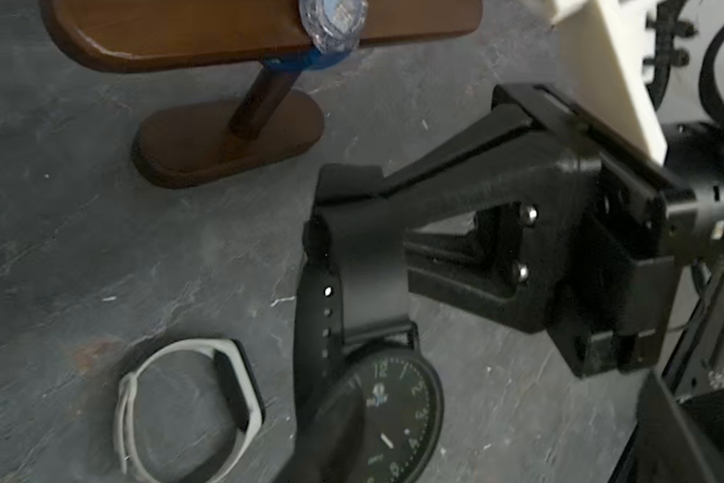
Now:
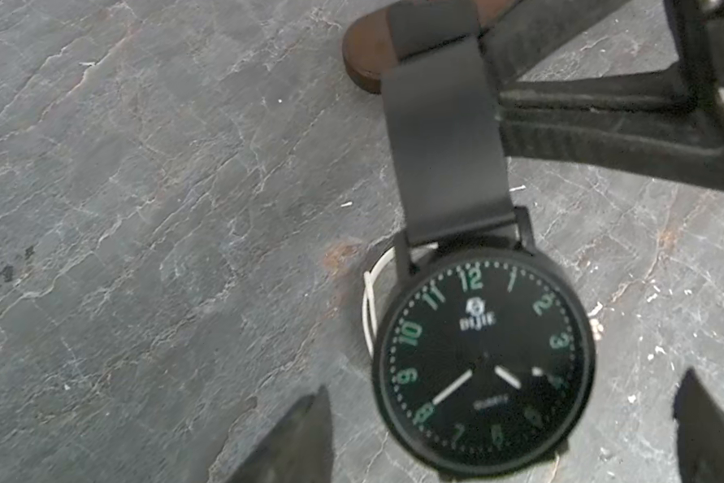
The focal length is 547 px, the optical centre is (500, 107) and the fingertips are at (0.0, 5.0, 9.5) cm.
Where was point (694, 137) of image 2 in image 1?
[494, 289]
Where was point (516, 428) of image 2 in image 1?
[382, 479]
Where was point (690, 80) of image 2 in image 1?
[488, 249]
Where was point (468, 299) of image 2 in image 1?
[375, 384]
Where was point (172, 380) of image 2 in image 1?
out of view
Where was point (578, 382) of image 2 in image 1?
[426, 444]
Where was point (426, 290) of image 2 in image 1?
[352, 375]
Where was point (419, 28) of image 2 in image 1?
[339, 182]
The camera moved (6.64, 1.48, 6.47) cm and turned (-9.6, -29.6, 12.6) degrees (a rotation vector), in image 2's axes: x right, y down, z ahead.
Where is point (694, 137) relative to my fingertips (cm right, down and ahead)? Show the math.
Match in image 1: (494, 289)
Lens distortion: small
Corrected for the turn = (494, 289) rotated by (9.6, 29.6, -12.6) degrees = (832, 173)
Parallax in x = 832 - 694 = 138 px
Pixels from centre = 832 - 500 = 332 px
Depth = (focal length · move right - pixels from centre · move ahead) / parallax = (547 · 6.64 - 332 · 6.47) / 138 = (3632.08 - 2148.04) / 138 = 1484.04 / 138 = 10.8 cm
Right of the camera = (x - centre x) · depth / focal length = (694 - 500) · 10.8 / 547 = 3.8 cm
Down from the camera = (y - centre y) · depth / focal length = (137 - 107) · 10.8 / 547 = 0.6 cm
From the fingertips = (right, down, depth) - fingertips = (3.8, 0.6, 10.8) - (0.0, 5.0, 9.5) = (3.8, -4.4, 1.3) cm
Between the fingers? no
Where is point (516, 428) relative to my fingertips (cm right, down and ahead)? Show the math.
Match in image 1: (382, 479)
Lens distortion: small
Corrected for the turn = (382, 479) rotated by (9.6, 29.6, -12.6) degrees = (741, 359)
Parallax in x = 741 - 516 = 225 px
Pixels from centre = 741 - 500 = 241 px
Depth = (focal length · move right - pixels from centre · move ahead) / parallax = (547 · 6.64 - 241 · 6.47) / 225 = (3632.08 - 1559.27) / 225 = 2072.81 / 225 = 9.2 cm
Right of the camera ≈ 0.3 cm
Down from the camera ≈ 5.0 cm
From the fingertips = (right, down, depth) - fingertips = (0.3, 5.0, 9.2) - (0.0, 5.0, 9.5) = (0.3, 0.0, -0.3) cm
Between the fingers? yes
